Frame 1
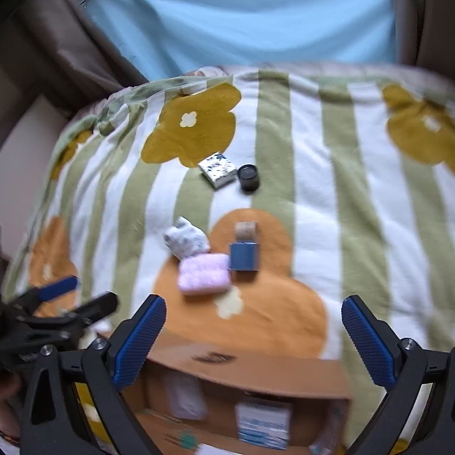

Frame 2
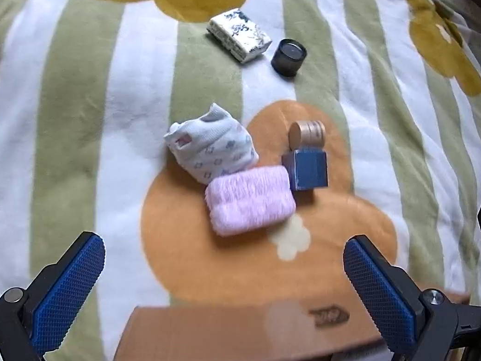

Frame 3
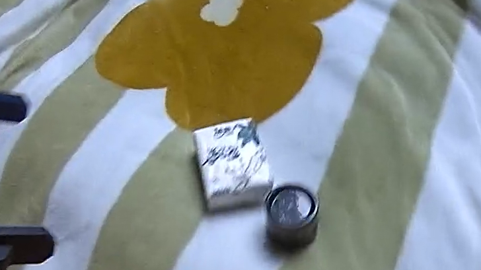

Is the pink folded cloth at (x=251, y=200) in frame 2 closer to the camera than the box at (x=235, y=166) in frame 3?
Yes.
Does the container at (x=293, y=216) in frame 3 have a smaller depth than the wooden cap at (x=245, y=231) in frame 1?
Yes.
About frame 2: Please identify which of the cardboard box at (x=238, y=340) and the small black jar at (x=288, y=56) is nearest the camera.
The cardboard box.
